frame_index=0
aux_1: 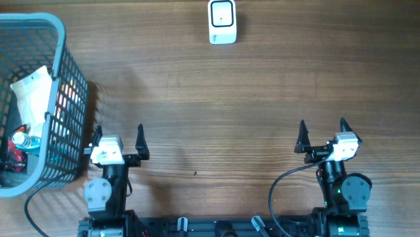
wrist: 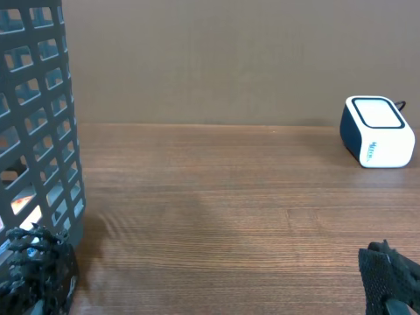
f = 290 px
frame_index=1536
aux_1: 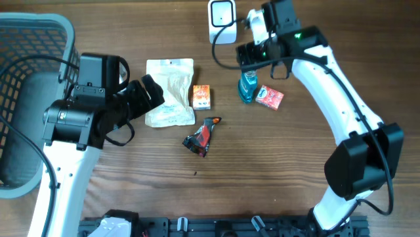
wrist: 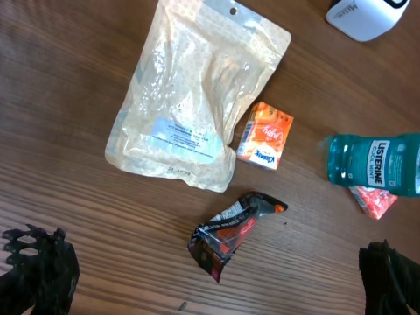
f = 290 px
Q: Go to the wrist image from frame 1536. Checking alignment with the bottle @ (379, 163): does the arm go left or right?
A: right
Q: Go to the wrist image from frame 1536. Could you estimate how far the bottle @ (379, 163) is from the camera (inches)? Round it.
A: 14 inches
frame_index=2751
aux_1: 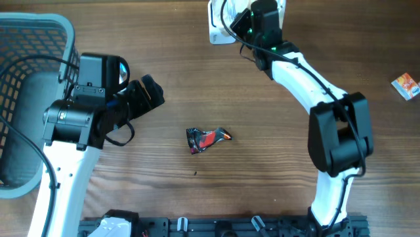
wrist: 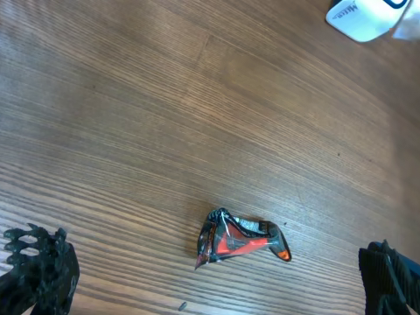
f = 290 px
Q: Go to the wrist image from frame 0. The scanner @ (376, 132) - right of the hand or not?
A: yes
